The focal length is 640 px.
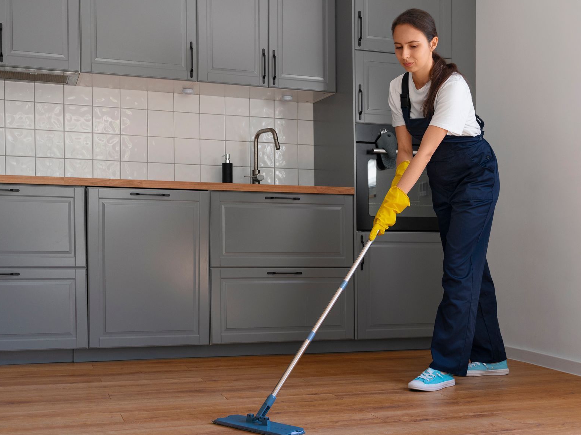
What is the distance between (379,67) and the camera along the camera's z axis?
11.1 feet

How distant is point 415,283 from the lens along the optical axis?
3.29 meters

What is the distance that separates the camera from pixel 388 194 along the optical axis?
7.40 ft

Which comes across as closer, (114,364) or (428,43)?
(428,43)

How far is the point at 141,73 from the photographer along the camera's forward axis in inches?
127

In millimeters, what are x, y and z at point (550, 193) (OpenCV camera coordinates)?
(1156, -106, 2844)

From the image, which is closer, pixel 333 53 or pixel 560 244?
pixel 560 244

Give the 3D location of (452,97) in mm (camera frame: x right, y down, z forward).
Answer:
(576, -426, 2263)

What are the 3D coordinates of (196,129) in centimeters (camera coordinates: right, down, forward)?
(-53, -49, 358)

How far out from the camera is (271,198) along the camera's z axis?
3098mm

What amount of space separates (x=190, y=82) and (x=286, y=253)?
1.05 m

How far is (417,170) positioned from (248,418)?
104 centimetres

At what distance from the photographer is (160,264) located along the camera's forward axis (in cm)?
293

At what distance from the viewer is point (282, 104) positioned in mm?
3761

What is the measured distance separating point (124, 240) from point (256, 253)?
62cm

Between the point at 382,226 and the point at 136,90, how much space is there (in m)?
1.87

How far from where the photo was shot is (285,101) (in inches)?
148

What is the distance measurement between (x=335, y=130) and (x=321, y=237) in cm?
67

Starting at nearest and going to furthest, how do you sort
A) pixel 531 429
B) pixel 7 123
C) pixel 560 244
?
pixel 531 429 < pixel 560 244 < pixel 7 123

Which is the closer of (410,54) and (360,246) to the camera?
(410,54)

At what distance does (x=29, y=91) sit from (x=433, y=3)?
2209 millimetres

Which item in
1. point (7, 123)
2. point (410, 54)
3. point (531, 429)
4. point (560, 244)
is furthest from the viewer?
point (7, 123)

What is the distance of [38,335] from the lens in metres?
2.77
